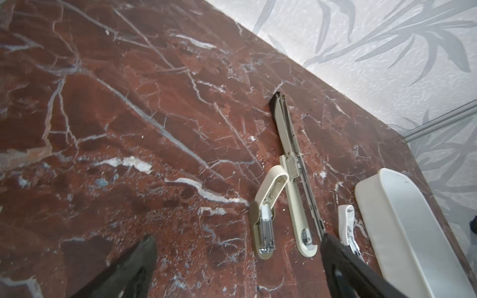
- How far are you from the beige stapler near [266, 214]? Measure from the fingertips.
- about 13.8 centimetres
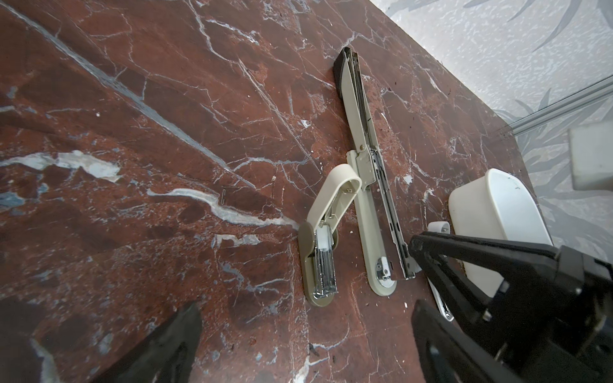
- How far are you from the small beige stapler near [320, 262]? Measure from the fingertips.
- about 8.4 centimetres
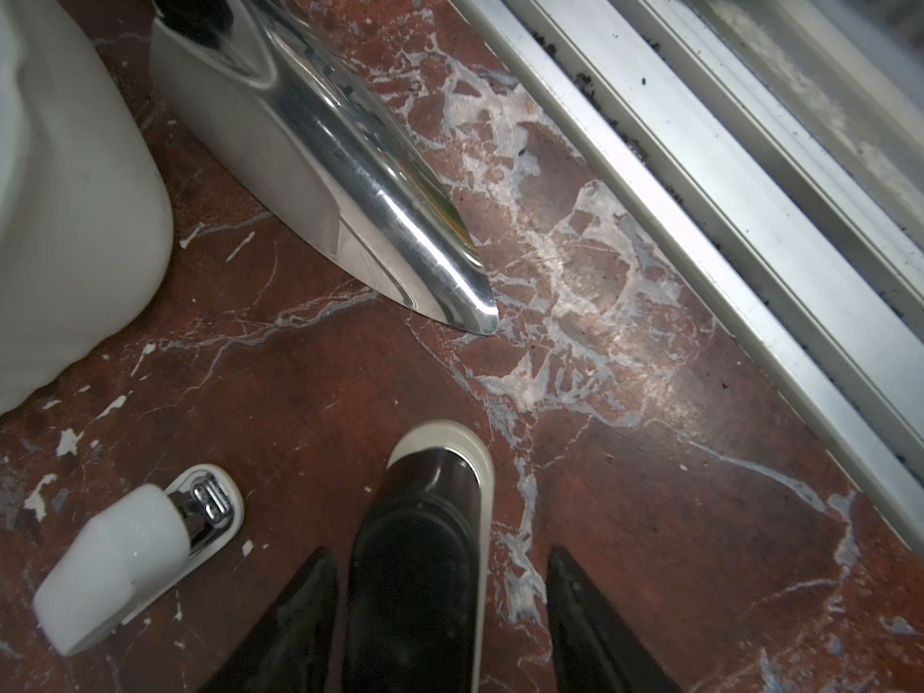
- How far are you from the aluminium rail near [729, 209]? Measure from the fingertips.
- about 14.6 centimetres
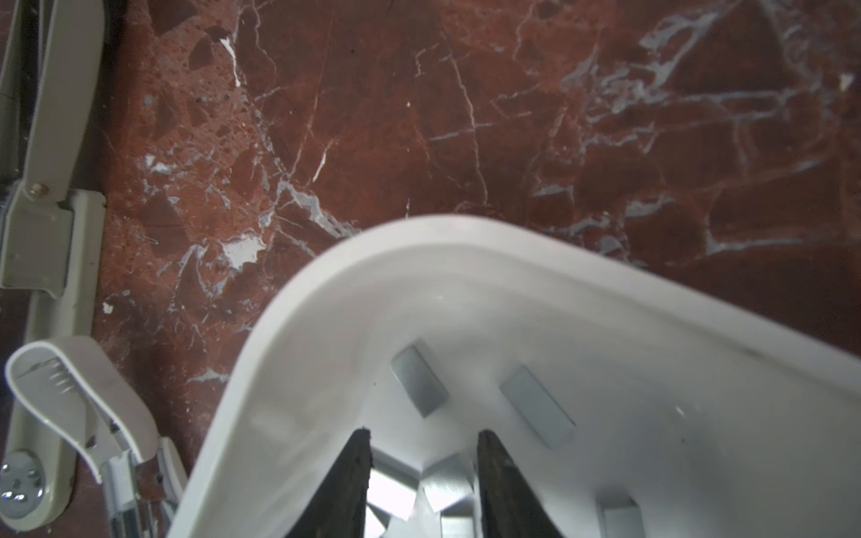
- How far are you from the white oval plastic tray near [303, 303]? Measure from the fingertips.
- about 5.7 centimetres
